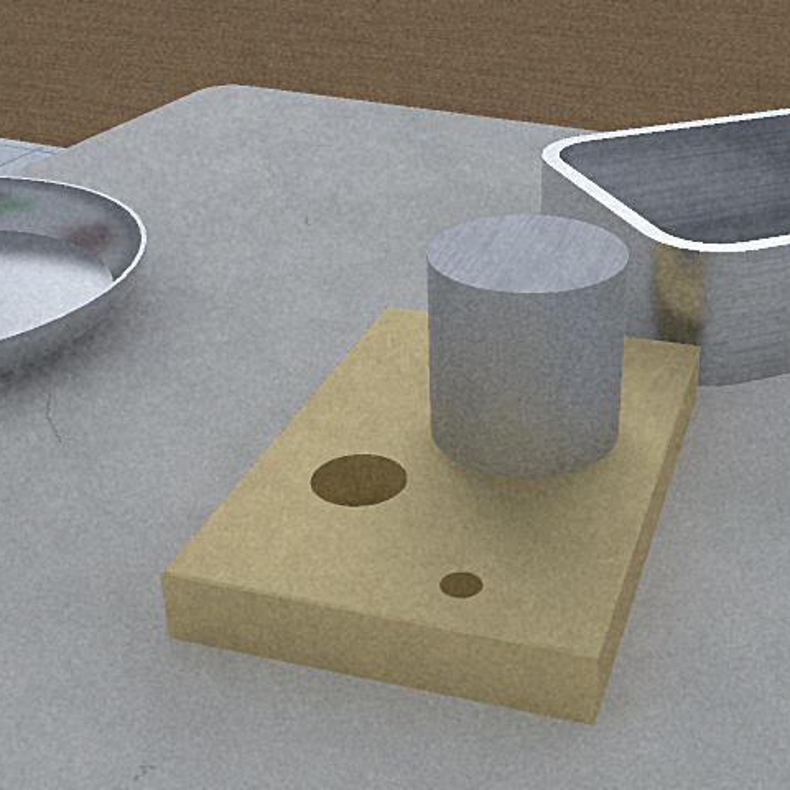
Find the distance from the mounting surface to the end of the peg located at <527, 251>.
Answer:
4.0cm
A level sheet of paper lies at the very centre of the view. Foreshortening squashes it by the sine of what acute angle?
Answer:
29 deg
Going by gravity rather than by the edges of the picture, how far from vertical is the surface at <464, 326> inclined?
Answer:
0 deg
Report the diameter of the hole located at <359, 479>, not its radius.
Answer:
1.9cm
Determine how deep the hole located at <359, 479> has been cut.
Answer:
1.1cm
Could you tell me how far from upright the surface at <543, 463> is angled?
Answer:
0 deg
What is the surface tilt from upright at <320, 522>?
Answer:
90 deg
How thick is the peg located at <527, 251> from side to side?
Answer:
3.9cm
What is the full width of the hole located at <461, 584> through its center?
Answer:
0.7cm
